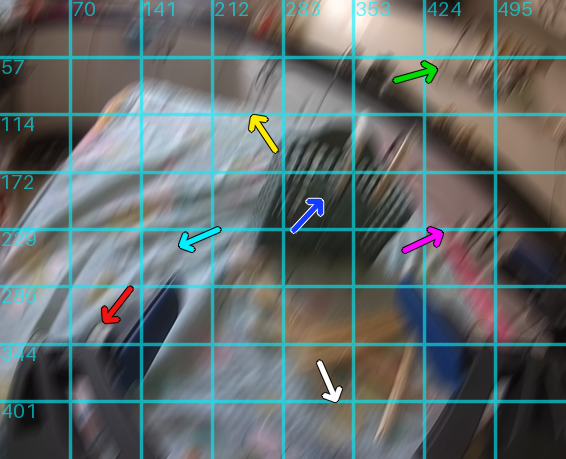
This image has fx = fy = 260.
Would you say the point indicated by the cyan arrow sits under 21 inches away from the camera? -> yes
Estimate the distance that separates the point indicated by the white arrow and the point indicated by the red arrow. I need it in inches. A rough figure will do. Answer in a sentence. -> The real-world distance between the point indicated by the white arrow and the point indicated by the red arrow is approximately 9 inches.
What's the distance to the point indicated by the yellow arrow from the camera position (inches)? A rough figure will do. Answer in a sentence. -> Along the camera's viewing axis, the point indicated by the yellow arrow is 25 inches out.
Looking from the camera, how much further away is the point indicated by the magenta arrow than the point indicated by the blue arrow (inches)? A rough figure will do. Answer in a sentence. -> In this image, the point indicated by the magenta arrow is behind the point indicated by the blue arrow by roughly 10 inches.
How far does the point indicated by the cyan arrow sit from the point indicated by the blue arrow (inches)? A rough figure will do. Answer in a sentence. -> The real-world distance between the point indicated by the blue arrow and the point indicated by the cyan arrow is approximately 6 inches.
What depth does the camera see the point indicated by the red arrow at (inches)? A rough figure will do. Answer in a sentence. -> The distance from the camera to the point indicated by the red arrow is 7 inches.
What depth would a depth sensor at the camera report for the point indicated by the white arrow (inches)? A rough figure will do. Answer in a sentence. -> The distance from the camera to the point indicated by the white arrow is 8 inches.
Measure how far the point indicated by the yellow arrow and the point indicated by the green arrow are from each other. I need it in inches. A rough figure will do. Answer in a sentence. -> The distance from the point indicated by the yellow arrow to the point indicated by the green arrow is 42 inches.
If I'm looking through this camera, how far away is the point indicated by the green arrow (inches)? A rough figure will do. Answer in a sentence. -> The point indicated by the green arrow appears at a camera distance of 39 inches.
